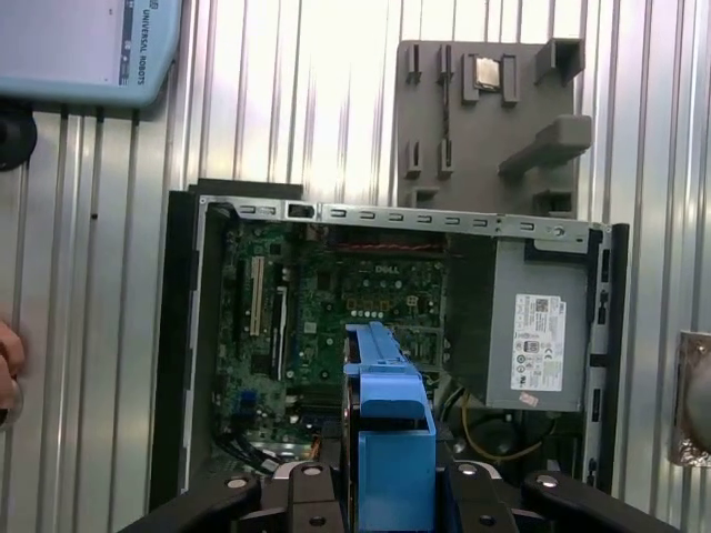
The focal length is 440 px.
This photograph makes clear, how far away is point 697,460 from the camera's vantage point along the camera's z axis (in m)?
0.52

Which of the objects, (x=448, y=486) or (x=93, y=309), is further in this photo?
(x=93, y=309)

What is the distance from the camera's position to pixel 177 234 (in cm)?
33.3

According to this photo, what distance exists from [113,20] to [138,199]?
192 mm

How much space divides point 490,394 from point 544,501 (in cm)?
25.7

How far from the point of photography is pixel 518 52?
20.12 inches

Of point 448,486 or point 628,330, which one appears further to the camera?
point 628,330

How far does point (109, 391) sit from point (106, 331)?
69 millimetres

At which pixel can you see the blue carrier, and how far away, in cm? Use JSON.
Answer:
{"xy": [389, 411], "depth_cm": 12.9}

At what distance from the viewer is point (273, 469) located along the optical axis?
415mm

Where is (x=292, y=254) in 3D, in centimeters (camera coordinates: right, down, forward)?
(-6.8, -2.0, 49.1)

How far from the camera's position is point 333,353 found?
1.625 feet

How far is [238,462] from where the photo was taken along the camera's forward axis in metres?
0.47

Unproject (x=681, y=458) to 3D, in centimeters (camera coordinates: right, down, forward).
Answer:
(39.2, 22.1, 52.0)

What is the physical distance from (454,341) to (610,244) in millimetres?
173

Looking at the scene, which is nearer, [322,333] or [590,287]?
[590,287]

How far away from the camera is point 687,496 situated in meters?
0.52

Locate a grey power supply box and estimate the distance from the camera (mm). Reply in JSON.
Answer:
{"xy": [533, 333], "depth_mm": 358}

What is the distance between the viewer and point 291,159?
51.0cm
